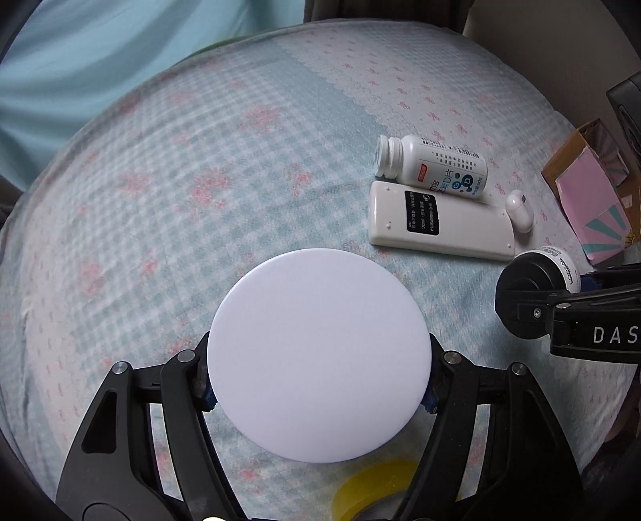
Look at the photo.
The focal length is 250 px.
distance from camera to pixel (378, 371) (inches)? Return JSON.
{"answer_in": 2.5}
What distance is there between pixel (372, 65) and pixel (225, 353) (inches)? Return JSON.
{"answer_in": 16.3}
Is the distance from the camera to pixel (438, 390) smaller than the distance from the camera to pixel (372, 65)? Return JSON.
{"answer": true}
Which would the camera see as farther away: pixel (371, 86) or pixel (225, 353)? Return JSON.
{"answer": "pixel (371, 86)"}
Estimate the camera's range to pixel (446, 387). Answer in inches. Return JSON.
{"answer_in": 2.5}
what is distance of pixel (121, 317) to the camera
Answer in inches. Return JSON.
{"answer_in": 6.5}
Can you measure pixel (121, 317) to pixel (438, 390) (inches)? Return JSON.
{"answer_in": 9.6}
